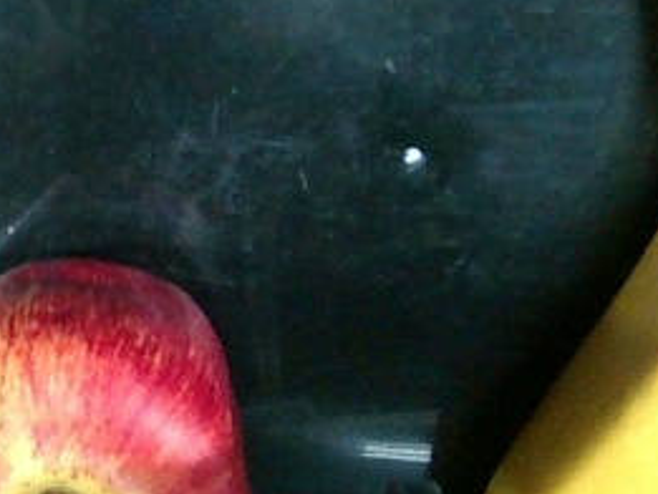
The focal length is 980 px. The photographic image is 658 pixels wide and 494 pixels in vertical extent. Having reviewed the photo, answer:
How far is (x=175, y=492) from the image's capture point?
163 millimetres

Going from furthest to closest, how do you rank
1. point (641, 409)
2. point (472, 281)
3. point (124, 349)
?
1. point (472, 281)
2. point (641, 409)
3. point (124, 349)

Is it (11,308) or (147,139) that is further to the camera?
(147,139)

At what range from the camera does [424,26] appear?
20.8 cm

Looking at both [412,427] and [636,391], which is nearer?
[636,391]

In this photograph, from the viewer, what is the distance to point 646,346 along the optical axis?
0.207m

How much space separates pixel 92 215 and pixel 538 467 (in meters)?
0.108

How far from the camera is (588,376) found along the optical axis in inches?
8.59

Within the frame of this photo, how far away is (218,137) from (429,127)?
1.79 inches

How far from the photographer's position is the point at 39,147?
0.205m

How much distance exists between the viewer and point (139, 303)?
0.598ft

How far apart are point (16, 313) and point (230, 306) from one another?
6.2 centimetres

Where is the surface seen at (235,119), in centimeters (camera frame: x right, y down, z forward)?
(-2.0, -2.7, 20.9)

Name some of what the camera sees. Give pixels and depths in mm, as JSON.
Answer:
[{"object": "apple", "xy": [69, 462], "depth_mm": 159}]

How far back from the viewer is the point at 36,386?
15.8 cm

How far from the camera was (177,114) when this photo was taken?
207 millimetres

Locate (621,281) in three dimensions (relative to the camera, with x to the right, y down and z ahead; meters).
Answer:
(0.063, 0.007, 0.231)
